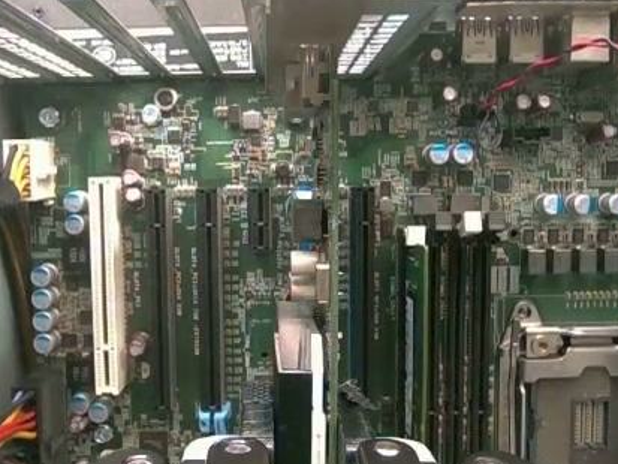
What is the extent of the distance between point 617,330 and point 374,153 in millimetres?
122

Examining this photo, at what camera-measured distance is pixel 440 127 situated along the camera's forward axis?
240 mm

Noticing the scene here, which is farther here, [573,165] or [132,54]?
[573,165]

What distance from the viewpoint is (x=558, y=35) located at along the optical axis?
0.734 feet

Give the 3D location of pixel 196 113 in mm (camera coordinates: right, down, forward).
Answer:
(-45, -48, 235)

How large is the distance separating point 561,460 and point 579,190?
112 mm

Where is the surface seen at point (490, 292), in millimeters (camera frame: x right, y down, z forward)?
(73, 25, 244)

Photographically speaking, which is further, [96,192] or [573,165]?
[573,165]

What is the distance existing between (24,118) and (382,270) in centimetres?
15.8

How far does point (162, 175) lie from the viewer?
237 millimetres

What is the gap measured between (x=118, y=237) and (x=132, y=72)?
0.065m

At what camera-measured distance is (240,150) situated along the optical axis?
9.35 inches

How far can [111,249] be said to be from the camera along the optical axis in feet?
0.745

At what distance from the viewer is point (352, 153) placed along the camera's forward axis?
0.787 ft

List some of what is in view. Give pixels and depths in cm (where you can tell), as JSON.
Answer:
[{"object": "gpu", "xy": [301, 415]}, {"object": "green motherboard", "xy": [246, 150], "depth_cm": 23.8}, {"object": "processor socket", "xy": [590, 406], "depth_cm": 25.2}]

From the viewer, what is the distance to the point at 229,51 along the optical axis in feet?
0.644

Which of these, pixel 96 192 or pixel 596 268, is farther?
pixel 596 268

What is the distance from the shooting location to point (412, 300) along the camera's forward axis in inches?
8.97
